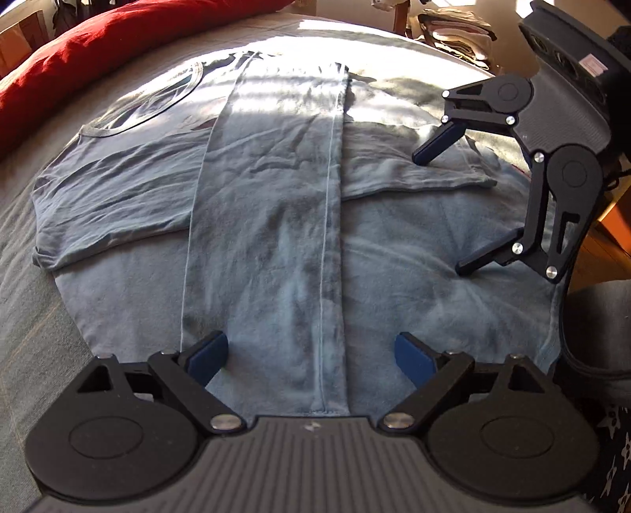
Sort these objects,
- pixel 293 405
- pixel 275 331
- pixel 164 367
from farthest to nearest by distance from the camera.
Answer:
pixel 275 331
pixel 293 405
pixel 164 367

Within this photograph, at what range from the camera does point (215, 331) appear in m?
0.141

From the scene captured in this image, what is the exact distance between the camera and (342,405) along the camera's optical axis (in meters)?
0.129

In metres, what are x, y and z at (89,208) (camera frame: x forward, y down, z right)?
(0.191, -0.048, -0.187)

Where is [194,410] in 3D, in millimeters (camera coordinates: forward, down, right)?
(63, 36, -30)

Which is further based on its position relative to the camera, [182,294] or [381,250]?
[381,250]

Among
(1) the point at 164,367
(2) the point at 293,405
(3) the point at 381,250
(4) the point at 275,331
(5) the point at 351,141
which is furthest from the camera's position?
(5) the point at 351,141

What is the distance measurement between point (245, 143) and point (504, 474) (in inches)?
9.84

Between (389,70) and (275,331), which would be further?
(389,70)

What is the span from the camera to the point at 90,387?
0.222ft

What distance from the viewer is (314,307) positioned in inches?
6.22

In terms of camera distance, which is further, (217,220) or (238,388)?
(217,220)

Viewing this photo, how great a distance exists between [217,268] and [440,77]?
0.444 m

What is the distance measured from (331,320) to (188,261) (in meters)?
0.094

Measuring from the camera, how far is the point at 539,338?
0.154 metres

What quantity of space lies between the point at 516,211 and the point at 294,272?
0.672ft

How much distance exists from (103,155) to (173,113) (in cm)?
9.2

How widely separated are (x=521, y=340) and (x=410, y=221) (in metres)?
0.114

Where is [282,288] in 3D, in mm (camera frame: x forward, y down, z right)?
(164, 13, -17)

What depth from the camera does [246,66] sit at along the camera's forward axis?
0.326 m

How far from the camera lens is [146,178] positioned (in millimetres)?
205

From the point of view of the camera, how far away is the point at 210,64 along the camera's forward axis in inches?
13.20

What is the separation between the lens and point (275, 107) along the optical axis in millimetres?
255
